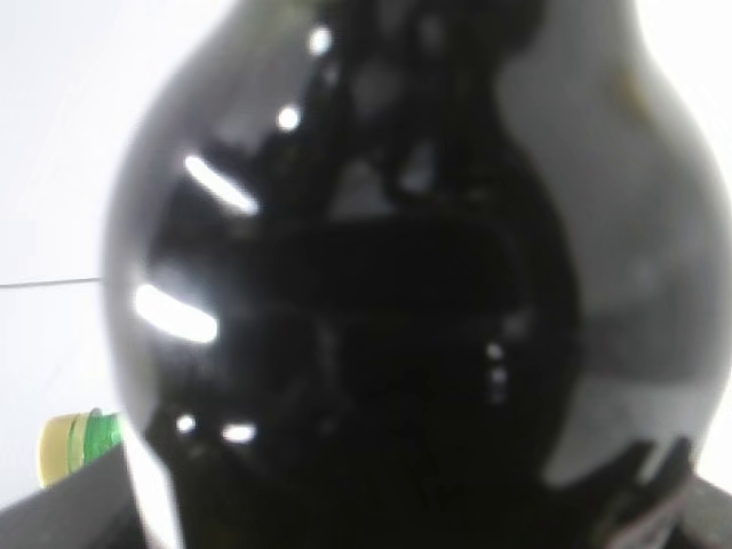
| point [10, 430] depth (cm) | 37.2 |
| Distance (point [708, 503], point [703, 37]) (cm) | 10.9 |
| spatial distance point [50, 512] to point [10, 430] (cm) | 37.1 |
